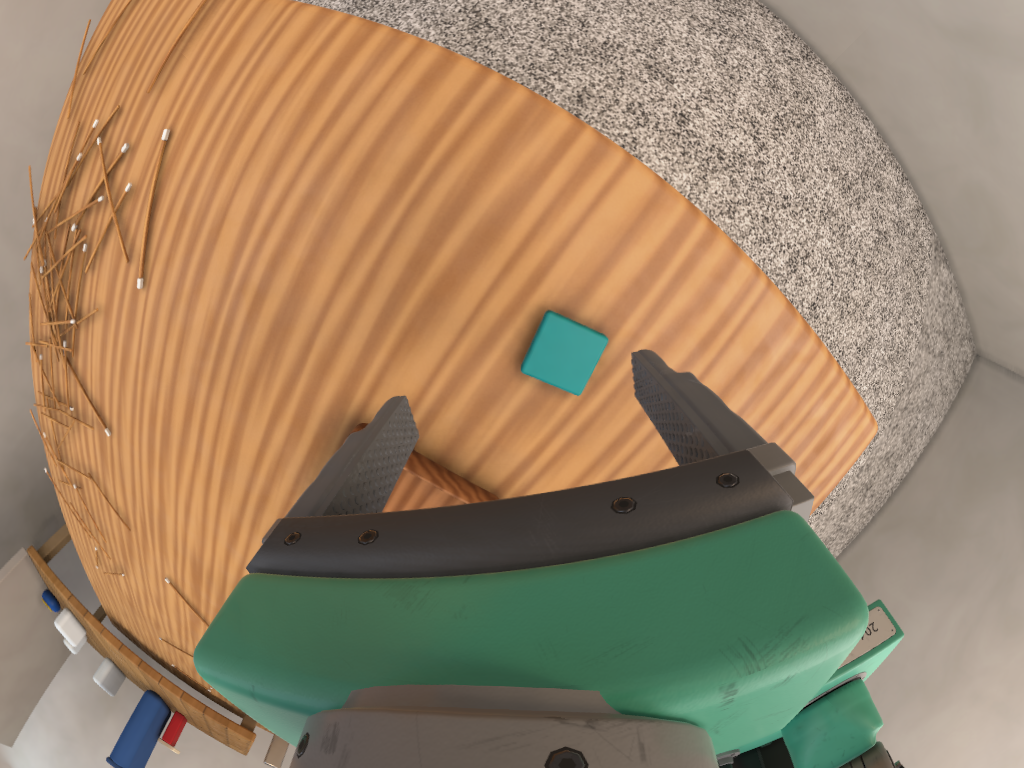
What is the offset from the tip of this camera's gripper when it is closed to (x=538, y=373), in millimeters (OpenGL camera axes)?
(14, 13, -83)

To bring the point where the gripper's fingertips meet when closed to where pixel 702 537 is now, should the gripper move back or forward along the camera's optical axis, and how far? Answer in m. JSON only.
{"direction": "back", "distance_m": 0.133}

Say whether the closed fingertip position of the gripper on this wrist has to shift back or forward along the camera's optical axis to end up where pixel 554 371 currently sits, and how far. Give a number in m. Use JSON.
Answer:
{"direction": "forward", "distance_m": 0.082}

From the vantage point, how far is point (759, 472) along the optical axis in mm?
62

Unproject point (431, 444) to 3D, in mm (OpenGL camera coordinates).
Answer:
(-65, -49, -306)

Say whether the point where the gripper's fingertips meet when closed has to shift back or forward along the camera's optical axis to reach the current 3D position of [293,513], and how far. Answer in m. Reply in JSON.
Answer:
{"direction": "back", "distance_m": 0.084}

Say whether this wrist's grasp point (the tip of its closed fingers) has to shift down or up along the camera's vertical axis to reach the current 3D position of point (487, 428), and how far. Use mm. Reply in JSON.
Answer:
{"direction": "down", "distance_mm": 29}

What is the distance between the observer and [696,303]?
25.8 cm

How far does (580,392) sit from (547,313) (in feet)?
0.203

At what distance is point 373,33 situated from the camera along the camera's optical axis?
0.617 ft

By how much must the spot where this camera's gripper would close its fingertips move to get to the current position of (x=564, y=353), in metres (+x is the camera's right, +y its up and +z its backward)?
(0.032, 0.027, -0.078)

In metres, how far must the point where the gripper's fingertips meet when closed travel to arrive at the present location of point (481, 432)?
0.123

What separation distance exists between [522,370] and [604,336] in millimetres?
62

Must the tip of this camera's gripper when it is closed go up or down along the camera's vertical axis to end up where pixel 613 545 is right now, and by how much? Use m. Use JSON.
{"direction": "down", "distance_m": 0.020}

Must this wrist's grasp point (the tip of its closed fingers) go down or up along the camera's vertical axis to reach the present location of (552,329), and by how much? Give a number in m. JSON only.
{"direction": "up", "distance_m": 0.043}

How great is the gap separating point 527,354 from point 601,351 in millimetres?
51

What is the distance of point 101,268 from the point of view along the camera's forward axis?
0.247 meters

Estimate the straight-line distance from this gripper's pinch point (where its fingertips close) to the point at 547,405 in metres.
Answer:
0.108

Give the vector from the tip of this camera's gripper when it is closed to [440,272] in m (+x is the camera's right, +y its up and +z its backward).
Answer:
(-0.054, 0.083, -0.071)

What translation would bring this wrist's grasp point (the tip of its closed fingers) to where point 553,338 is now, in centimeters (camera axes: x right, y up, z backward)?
(2.4, 3.7, -7.4)
